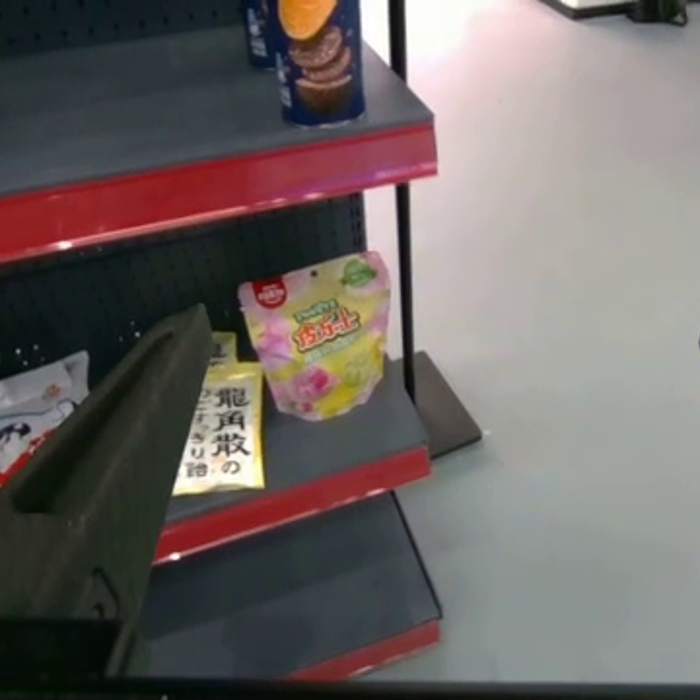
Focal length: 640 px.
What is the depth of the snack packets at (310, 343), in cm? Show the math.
True size ~ 16.1 cm
Edges: (258, 358), (388, 323)
Apparent size = sqrt((388 - 258)**2 + (358 - 323)**2) = 135 px
Depth = focal length * true size / apparent size = 640 * 16.1 / 135 = 76.3 cm
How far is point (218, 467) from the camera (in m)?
0.749
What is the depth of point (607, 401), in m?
1.506
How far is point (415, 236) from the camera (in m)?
1.919
